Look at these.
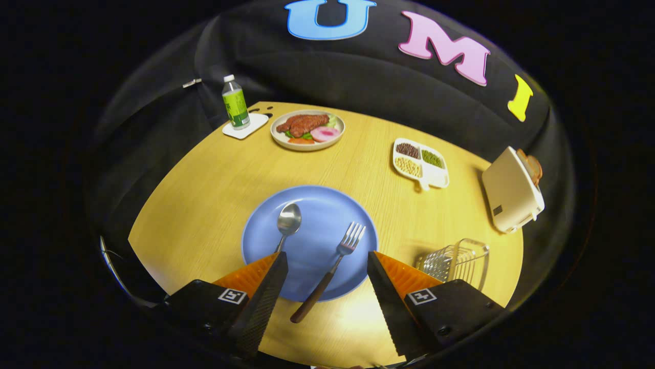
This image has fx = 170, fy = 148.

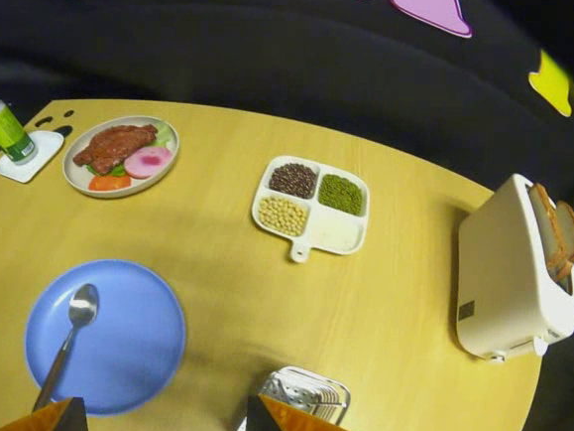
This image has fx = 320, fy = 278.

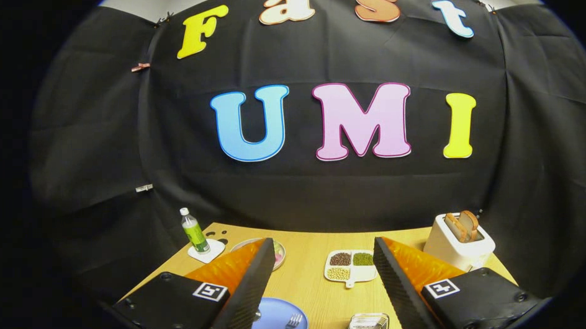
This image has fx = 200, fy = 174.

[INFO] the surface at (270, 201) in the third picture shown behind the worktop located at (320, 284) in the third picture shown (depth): 33.9cm
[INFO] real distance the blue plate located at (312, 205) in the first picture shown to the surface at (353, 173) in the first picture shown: 12.2cm
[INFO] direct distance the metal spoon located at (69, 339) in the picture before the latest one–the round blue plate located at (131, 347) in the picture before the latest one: 7.7cm
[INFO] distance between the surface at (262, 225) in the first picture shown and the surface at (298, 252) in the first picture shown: 7.3cm
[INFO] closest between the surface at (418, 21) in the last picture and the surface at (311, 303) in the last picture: the surface at (311, 303) in the last picture
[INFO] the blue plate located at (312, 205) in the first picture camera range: 27.2cm
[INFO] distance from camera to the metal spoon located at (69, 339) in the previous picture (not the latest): 27.8cm
